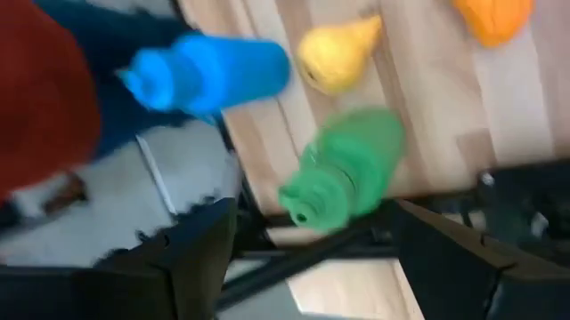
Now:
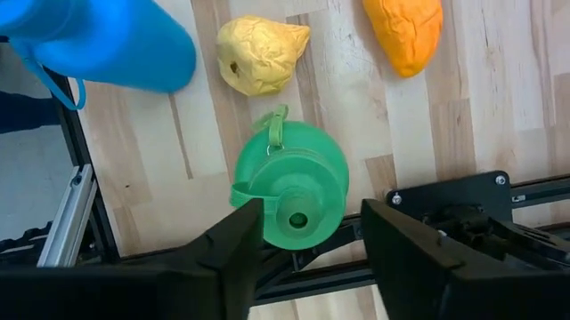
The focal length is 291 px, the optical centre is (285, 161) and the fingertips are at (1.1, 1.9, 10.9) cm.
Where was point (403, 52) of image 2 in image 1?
[483, 25]
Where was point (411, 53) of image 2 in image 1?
[492, 24]
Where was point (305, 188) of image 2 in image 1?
[318, 194]
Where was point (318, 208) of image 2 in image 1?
[324, 208]
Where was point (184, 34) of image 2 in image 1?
[275, 48]
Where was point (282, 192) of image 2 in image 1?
[303, 196]
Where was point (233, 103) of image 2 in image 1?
[323, 96]
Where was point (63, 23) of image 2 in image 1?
[189, 91]
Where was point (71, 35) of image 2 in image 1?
[195, 93]
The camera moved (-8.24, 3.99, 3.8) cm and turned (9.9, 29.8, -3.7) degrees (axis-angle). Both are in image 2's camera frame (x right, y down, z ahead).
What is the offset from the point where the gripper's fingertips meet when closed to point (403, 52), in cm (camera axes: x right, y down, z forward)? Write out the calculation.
In image 1: (483, 25)
Lens distortion: small
Corrected for the turn = (483, 25) rotated by (-9.9, -29.8, 3.7) degrees = (307, 106)
Parallax in x = 307 − 403 = -96 px
Pixels from centre = 307 − 285 = 22 px
Depth = (focal length × move right − pixels from centre × move ahead) / parallax = (291 × (-8.24) − 22 × 3.8) / (-96) = (-2397.84 − 83.6) / (-96) = -2481.44 / (-96) = 25.8 cm
Right of the camera = (x − centre x) × depth / focal length = (403 − 285) × 25.8 / 291 = 10.5 cm
Down from the camera = (y − centre y) × depth / focal length = (52 − 161) × 25.8 / 291 = -9.7 cm
Offset = (right, down, depth) − fingertips = (10.5, -9.7, 25.8) − (1.1, 1.9, 10.9) = (9.4, -11.6, 14.9) cm
Between the fingers? no
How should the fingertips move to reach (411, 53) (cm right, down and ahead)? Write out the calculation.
In image 1: (492, 24)
Lens distortion: small
Corrected for the turn = (492, 24) rotated by (-9.9, -29.8, 3.7) degrees = (313, 107)
Parallax in x = 313 − 411 = -98 px
Pixels from centre = 313 − 285 = 28 px
Depth = (focal length × move right − pixels from centre × move ahead) / parallax = (291 × (-8.24) − 28 × 3.8) / (-98) = (-2397.84 − 106.4) / (-98) = -2504.24 / (-98) = 25.6 cm
Right of the camera ≈ 11.2 cm
Down from the camera ≈ -9.6 cm
Offset = (right, down, depth) − fingertips = (11.2, -9.6, 25.6) − (1.1, 1.9, 10.9) = (10.1, -11.5, 14.7) cm
Between the fingers? no
